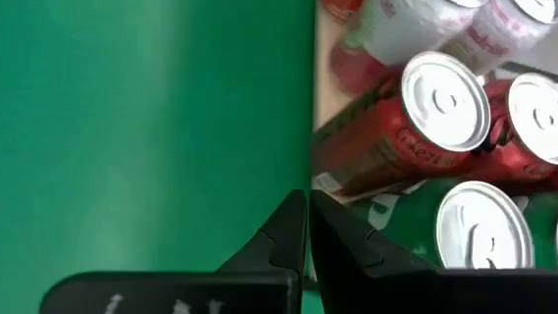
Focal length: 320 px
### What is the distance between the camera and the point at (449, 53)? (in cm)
24.3

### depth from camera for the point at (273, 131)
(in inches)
12.2

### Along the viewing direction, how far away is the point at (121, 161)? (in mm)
265

